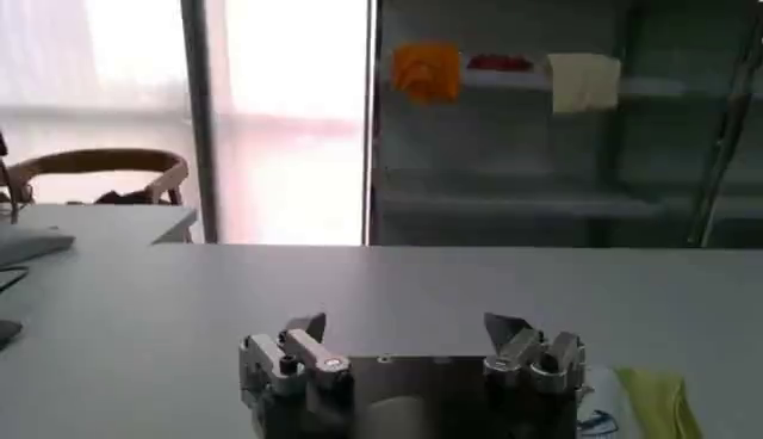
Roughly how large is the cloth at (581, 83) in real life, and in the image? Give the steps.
True size ≈ 19.3 cm
Opposite edges: (552, 83), (618, 83)
Apparent size = 618 − 552 = 66 px
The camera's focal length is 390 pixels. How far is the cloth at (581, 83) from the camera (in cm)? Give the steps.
Distance = focal length × true size ÷ apparent size = 390 × 19.3 ÷ 66 = 114.0 cm
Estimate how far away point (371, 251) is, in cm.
60.3
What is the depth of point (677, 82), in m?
1.156
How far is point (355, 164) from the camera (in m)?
1.704
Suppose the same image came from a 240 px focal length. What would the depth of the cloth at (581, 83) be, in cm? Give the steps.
Distance = focal length × true size ÷ apparent size = 240 × 19.3 ÷ 66 = 70.2 cm
